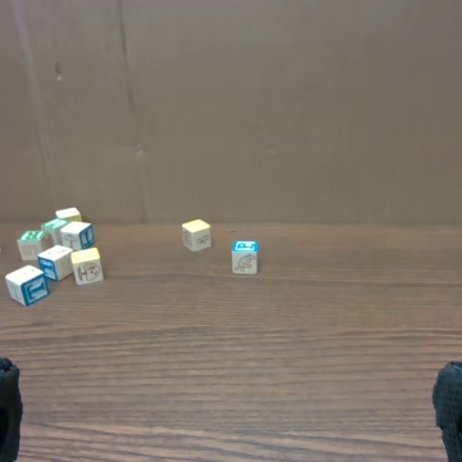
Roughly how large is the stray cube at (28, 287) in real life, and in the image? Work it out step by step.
Physical size ≈ 4.1 cm
Endpoints: (20, 268), (35, 302)
Size in pixels = √((35 - 20)² + (302 - 268)²) = 37 px
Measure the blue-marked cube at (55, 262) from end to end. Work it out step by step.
Physical size ≈ 4.0 cm
Endpoints: (55, 247), (55, 280)
Size in pixels = 280 - 247 = 33 px
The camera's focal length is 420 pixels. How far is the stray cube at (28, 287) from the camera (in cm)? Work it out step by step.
Depth = focal length · physical size / size in pixels = 420 · 4.1 / 37 = 46.5 cm
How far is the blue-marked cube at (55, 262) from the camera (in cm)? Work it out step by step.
Depth = focal length · physical size / size in pixels = 420 · 4.0 / 33 = 50.9 cm
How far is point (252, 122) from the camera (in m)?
0.583
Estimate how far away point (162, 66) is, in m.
0.557
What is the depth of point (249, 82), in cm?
55.9
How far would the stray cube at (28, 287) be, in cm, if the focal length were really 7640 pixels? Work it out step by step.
Depth = focal length · physical size / size in pixels = 7640 · 4.1 / 37 = 846.6 cm
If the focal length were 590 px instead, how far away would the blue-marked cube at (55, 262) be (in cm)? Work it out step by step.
Depth = focal length · physical size / size in pixels = 590 · 4.0 / 33 = 71.5 cm
